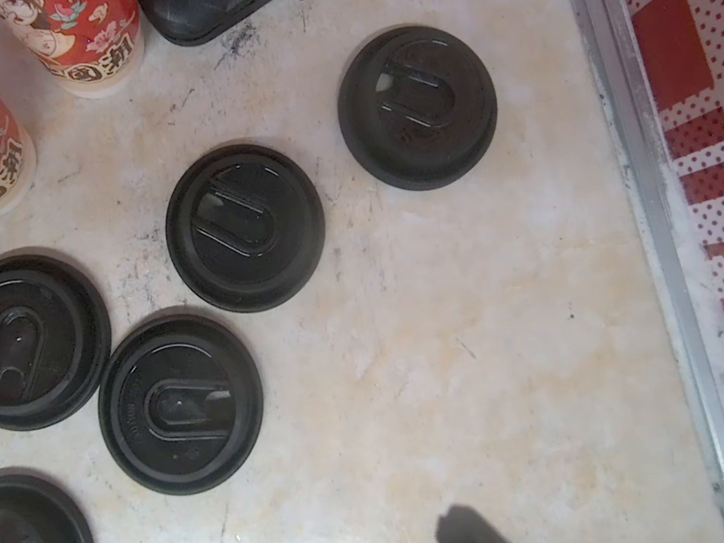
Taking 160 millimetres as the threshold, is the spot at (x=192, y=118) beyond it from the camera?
Yep.
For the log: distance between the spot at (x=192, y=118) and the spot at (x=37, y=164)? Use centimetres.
9.4 centimetres.
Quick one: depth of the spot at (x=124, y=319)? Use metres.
0.265 metres.
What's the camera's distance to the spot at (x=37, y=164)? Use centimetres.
26.0 centimetres.
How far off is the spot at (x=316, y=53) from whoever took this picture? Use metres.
0.311 metres.
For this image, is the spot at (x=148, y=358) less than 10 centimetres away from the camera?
Nope.
